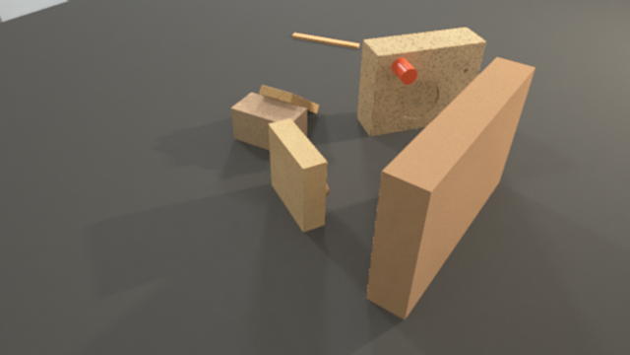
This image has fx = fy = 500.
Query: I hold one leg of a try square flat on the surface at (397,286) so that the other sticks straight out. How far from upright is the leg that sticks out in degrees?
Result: 90
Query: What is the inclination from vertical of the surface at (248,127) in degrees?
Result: 0
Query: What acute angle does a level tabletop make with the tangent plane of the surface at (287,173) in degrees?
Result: 90
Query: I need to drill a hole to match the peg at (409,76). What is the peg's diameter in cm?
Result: 1.8
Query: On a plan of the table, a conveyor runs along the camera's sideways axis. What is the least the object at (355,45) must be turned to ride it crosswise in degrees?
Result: 70
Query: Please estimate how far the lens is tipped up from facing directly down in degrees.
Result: 51
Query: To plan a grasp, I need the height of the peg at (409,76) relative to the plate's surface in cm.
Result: 2.6
